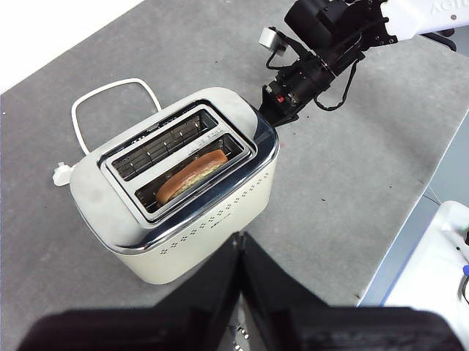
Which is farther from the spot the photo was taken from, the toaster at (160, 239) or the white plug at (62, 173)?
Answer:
The white plug.
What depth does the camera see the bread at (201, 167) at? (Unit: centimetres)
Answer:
About 39.8 cm.
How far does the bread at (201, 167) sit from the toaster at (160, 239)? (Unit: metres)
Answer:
About 0.097 m.
